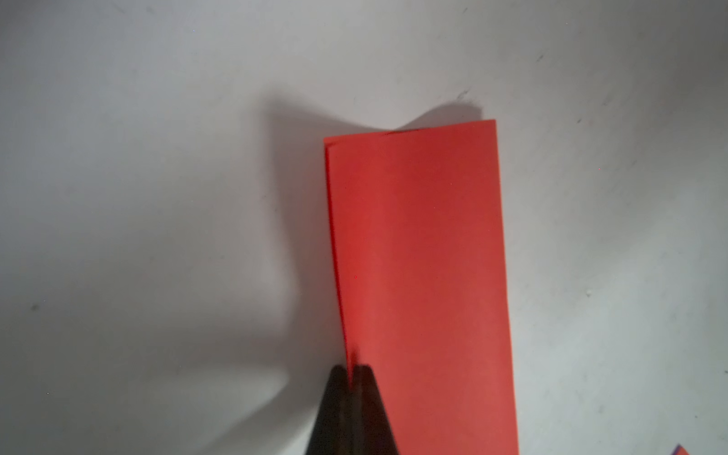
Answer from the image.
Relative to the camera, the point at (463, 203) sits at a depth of 105 millimeters.
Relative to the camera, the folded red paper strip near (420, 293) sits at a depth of 105 millimeters.
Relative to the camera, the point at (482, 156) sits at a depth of 104 millimeters.
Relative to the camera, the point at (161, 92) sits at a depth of 75 millimeters.
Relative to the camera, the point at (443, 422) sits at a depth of 114 millimeters.
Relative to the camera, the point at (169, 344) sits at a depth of 86 millimeters.
